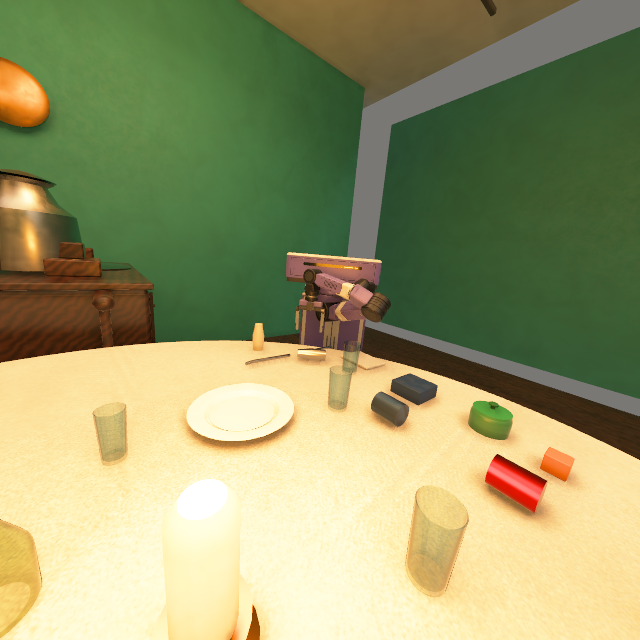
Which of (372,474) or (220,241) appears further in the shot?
(220,241)

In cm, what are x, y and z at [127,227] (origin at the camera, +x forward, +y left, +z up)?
(269.6, 195.4, 93.9)

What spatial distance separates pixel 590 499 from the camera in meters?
0.58

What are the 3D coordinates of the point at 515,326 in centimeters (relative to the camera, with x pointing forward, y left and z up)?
(382.1, -281.2, -9.3)

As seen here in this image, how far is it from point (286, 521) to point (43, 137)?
11.216ft

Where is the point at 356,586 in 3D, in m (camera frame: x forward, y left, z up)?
(0.392, -0.054, -0.393)

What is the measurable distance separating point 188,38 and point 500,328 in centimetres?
514.4

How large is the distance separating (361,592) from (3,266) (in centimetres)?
200.1

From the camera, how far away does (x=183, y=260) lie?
3078 mm

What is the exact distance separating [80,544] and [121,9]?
3.87m

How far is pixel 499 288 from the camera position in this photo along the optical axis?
12.926 feet

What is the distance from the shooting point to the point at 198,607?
0.24 metres

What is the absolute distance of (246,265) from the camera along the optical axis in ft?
11.67

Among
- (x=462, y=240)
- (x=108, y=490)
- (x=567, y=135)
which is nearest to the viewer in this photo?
(x=108, y=490)

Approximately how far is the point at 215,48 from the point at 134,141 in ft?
4.44

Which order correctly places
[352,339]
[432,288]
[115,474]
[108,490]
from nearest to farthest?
1. [108,490]
2. [115,474]
3. [352,339]
4. [432,288]

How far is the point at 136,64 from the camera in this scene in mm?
2467

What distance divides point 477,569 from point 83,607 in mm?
568

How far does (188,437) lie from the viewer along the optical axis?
26.32 inches

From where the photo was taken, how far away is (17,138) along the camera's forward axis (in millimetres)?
2140

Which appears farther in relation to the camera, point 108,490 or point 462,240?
point 462,240

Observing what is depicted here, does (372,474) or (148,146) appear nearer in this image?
(372,474)

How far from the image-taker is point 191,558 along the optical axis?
0.737 ft
